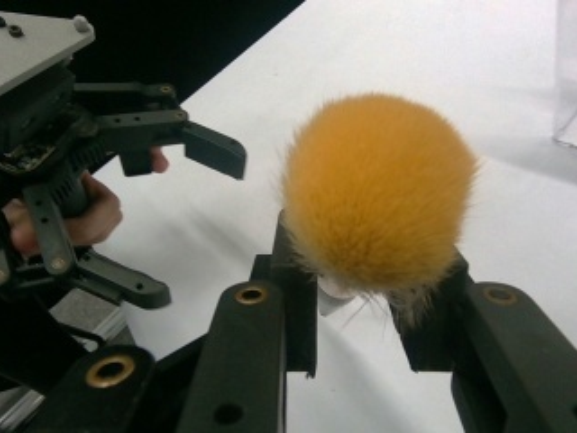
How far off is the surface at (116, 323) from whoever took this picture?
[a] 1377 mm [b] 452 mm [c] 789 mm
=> [a]
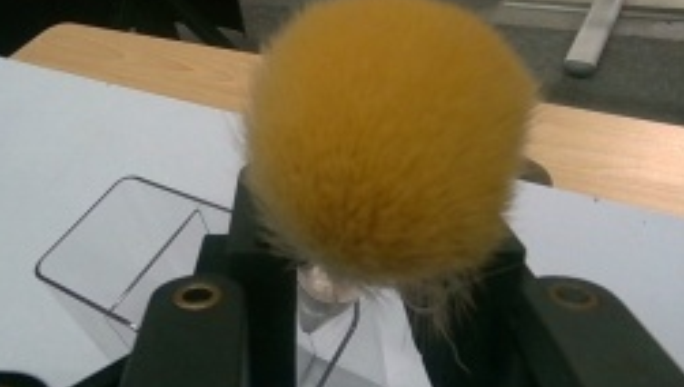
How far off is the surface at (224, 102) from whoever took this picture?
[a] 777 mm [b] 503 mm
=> [b]
